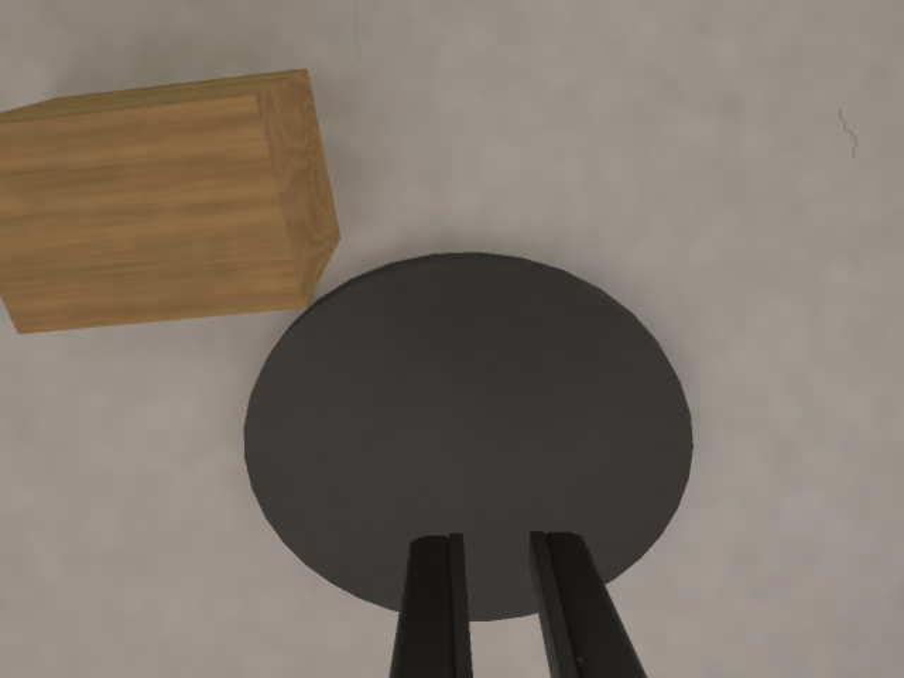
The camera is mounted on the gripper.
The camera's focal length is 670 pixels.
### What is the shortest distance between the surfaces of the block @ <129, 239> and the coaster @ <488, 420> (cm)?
0.7

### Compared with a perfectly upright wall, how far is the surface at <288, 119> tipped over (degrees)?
0

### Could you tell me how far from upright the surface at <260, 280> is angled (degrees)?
90

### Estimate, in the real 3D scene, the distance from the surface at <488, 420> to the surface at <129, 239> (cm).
6.8

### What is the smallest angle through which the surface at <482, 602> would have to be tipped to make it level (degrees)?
0

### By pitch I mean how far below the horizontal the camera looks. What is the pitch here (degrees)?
62

